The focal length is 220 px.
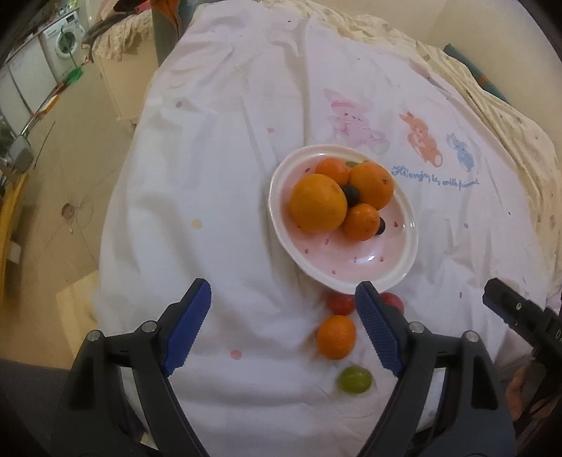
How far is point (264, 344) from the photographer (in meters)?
0.177

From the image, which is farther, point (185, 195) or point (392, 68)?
point (392, 68)

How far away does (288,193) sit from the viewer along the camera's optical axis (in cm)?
24.2

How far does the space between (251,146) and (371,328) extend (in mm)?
236

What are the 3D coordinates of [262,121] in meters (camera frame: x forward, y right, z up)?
(0.275, -0.028, 0.144)

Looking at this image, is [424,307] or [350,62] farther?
[350,62]

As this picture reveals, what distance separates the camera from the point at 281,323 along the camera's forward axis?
0.190 metres

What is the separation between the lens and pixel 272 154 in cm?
26.0

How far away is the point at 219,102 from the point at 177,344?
0.974 ft

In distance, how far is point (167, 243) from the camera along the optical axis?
18.1cm

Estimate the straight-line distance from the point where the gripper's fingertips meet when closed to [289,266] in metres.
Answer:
0.083

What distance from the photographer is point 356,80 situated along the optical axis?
38.7 cm

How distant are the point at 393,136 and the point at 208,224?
34.2 centimetres

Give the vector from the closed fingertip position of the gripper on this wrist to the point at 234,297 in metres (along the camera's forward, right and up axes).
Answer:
(0.054, -0.043, -0.030)

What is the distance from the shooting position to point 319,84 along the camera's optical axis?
1.145 ft

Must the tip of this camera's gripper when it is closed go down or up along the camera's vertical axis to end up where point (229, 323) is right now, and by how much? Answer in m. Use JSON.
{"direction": "down", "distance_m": 0.053}

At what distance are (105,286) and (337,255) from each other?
266 mm

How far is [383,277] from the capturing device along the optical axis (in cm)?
21.7

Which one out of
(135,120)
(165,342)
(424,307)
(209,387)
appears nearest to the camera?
(165,342)

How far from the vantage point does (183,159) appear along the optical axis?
0.211 meters

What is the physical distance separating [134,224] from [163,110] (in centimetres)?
16.9

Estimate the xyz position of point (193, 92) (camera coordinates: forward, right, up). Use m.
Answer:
(0.247, -0.127, 0.189)

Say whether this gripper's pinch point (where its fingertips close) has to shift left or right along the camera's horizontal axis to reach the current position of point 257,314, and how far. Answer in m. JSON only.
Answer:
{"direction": "left", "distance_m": 0.022}

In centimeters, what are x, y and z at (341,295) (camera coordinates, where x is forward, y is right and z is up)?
(19.9, 5.7, -6.8)

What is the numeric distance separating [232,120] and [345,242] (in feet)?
0.696

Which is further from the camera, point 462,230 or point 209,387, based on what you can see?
point 462,230

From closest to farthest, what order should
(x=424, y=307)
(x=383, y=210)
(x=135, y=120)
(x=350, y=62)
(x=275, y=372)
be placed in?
(x=275, y=372) → (x=424, y=307) → (x=383, y=210) → (x=350, y=62) → (x=135, y=120)
